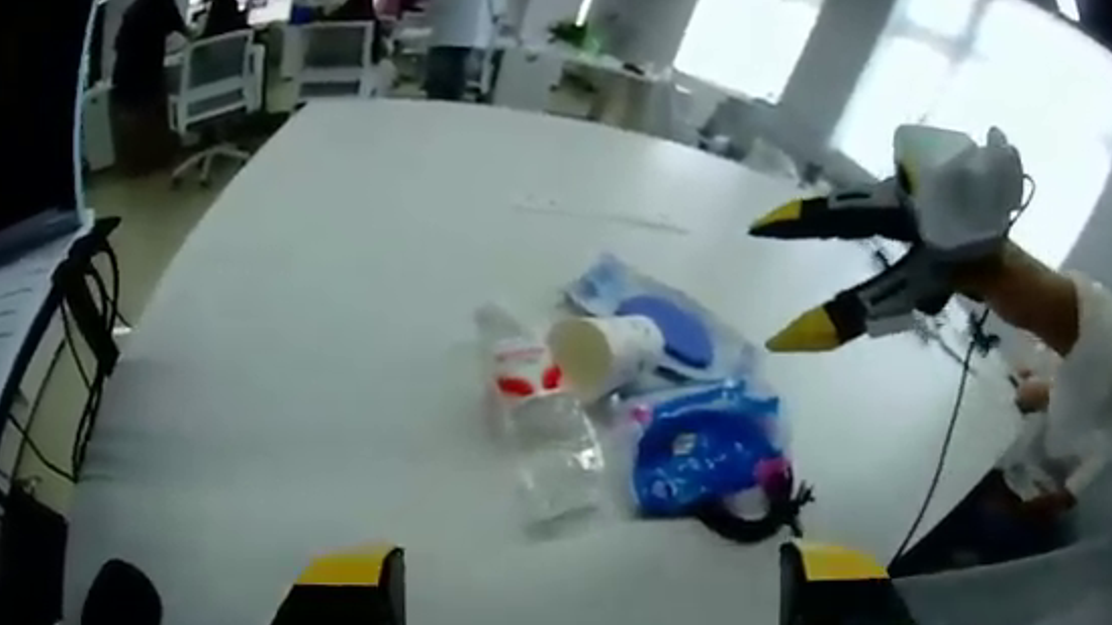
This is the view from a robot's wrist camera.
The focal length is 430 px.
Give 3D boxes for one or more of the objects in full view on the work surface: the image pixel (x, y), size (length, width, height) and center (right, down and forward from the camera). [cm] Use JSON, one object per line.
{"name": "clear plastic bottle", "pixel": [561, 458], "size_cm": [18.0, 5.1, 5.5], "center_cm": [-2.4, 5.7, 30.3]}
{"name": "blue plastic package", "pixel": [696, 445], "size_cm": [11.8, 9.4, 5.6], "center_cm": [11.5, 10.0, 30.4]}

